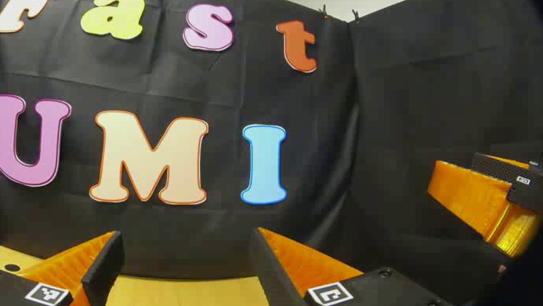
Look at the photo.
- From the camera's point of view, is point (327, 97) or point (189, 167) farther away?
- point (327, 97)
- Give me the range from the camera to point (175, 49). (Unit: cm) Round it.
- 63 cm
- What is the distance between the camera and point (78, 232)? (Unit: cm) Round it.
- 56 cm
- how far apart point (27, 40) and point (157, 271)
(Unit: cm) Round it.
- 97 cm
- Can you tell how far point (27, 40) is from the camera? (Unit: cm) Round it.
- 41 cm
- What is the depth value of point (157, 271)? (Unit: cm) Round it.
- 68 cm
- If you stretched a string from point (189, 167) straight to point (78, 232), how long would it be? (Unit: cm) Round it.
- 42 cm
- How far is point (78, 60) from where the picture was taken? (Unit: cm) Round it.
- 50 cm
